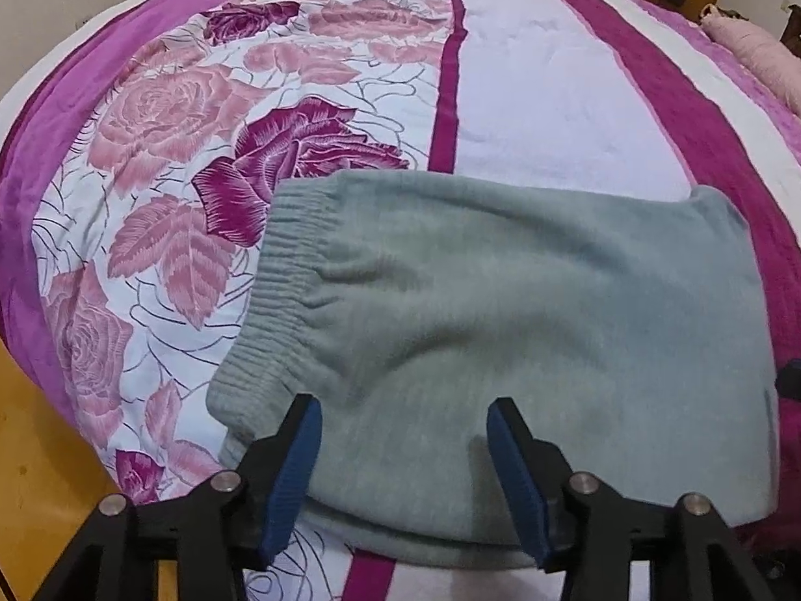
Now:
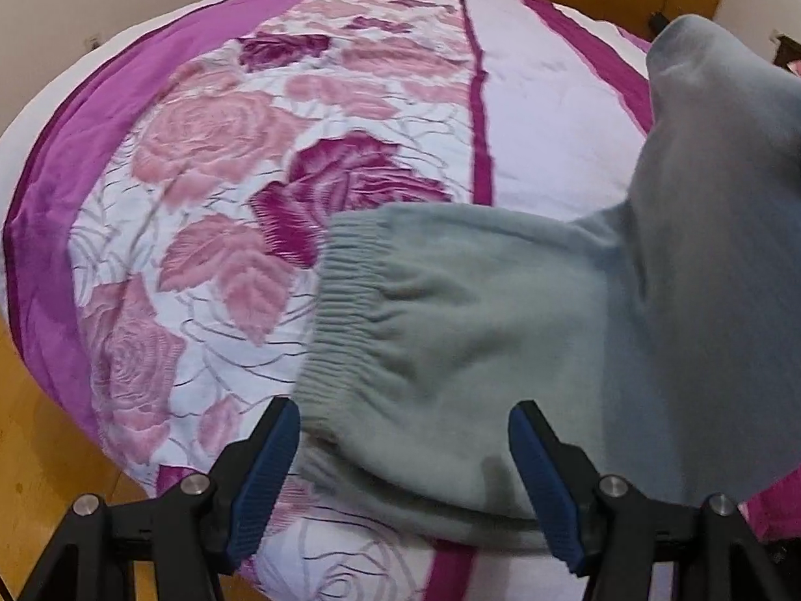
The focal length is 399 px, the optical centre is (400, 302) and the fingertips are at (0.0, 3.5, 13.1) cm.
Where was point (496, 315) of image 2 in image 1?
[448, 300]
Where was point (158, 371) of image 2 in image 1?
[110, 357]
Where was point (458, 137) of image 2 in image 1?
[421, 98]
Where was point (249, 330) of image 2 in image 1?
[190, 314]
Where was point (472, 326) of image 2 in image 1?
[420, 313]
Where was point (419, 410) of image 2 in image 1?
[350, 407]
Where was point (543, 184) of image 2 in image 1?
[515, 147]
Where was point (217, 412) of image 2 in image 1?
[160, 398]
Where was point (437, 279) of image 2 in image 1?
[384, 259]
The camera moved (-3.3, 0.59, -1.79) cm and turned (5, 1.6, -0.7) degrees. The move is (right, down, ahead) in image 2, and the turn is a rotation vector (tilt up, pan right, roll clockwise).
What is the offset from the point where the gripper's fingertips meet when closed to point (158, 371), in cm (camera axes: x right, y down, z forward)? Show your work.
Match in image 1: (110, 357)
Lens distortion: too large to triangulate
Depth by eye ≈ 18.3 cm
Right of the camera ≈ -12.9 cm
Down from the camera ≈ 3.7 cm
Offset = (right, down, depth) - fingertips = (-12.9, 3.7, 18.3) - (0.0, 3.5, 13.1) = (-12.9, 0.2, 5.2) cm
Is that point where the fingertips would close? no
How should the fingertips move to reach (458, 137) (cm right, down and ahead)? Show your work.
Match in image 1: (421, 98)
Lens distortion: large, but it has little effect on this depth
Without the rotation = (421, 98) rotated by (-5, -1.6, 0.7) degrees = (411, 141)
Disparity in x = 411 - 458 = -47 px
Pixels from centre = 411 - 400 = 11 px
Depth = (focal length * move right - pixels from centre * move ahead) / disparity = (399 * (-3.3) - 11 * (-1.79)) / (-47) = (-1316.7 - (-19.69)) / (-47) = -1297.01 / (-47) = 27.6 cm
Right of the camera ≈ 4.4 cm
Down from the camera ≈ -12.3 cm
Offset = (right, down, depth) - fingertips = (4.4, -12.3, 27.6) - (0.0, 3.5, 13.1) = (4.4, -15.8, 14.5) cm
Is that point where the fingertips would close? no
